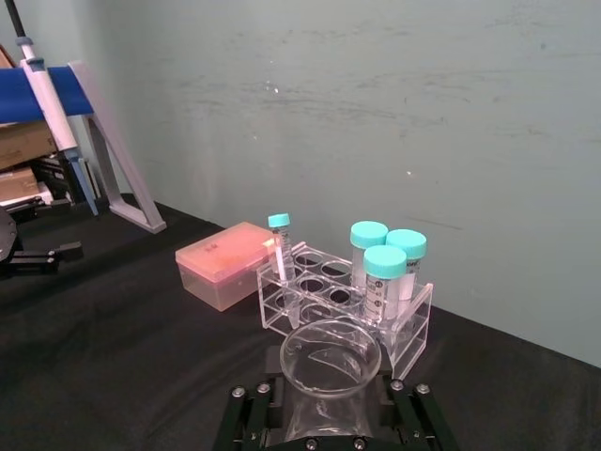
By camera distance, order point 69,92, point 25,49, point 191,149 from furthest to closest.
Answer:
point 191,149 → point 69,92 → point 25,49

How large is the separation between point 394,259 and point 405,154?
0.434 metres

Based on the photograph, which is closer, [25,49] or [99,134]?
[25,49]

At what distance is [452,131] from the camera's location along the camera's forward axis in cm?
60.8

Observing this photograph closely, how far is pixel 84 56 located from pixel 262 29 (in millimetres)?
896

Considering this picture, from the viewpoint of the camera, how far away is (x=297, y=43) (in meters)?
0.735

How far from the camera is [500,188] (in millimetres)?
592

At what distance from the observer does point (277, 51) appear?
0.772 meters

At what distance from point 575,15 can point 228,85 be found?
686 millimetres

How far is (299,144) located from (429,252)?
0.362 meters

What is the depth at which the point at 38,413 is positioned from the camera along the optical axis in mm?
329

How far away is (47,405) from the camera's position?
336mm

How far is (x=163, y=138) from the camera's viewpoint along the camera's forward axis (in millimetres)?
1184

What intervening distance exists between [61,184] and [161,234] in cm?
127.4

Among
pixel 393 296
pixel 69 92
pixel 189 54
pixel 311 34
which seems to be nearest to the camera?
pixel 393 296

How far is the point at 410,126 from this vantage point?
25.57 inches

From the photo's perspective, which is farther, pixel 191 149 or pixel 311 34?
pixel 191 149

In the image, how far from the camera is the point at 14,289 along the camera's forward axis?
0.498 metres

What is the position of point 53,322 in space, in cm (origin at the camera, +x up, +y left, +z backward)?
(-11.5, 29.1, -43.5)

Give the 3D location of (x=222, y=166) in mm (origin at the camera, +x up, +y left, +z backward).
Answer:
(167, 218, -1042)

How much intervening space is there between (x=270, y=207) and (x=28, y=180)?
123.2 centimetres

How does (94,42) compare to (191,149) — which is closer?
(191,149)

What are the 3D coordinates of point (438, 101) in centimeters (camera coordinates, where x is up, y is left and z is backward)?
(20.6, -22.8, -60.5)
